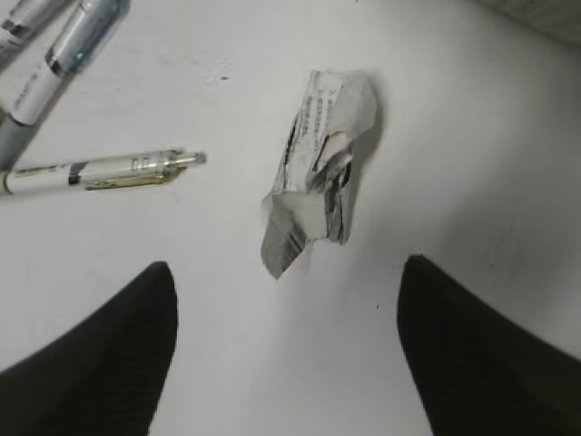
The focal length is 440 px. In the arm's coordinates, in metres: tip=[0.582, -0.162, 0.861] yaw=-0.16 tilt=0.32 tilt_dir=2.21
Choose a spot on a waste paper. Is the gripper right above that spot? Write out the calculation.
Waste paper: pixel (318, 173)
Where the gripper would land: (324, 226)
Error right in the picture ≈ -0.001 m
Error up in the picture ≈ 0.025 m
Picture right, in the arm's axes = (cos(yaw), sin(yaw)) = (cos(-0.16), sin(-0.16)) = (0.987, -0.159)
Picture up, in the arm's axes = (-sin(yaw), cos(yaw)) = (0.159, 0.987)
Move = error right × picture right + error up × picture up = -0.001 × (0.987, -0.159) + 0.025 × (0.159, 0.987) = (0.003, 0.025) m
Target = tip + move = (0.582, -0.162) + (0.003, 0.025) = (0.585, -0.137) m
Distance to move = √(0.003² + 0.025²) = 0.025 m
Lined up (within 0.02 m)? 0.025 ≥ 0.02, so no
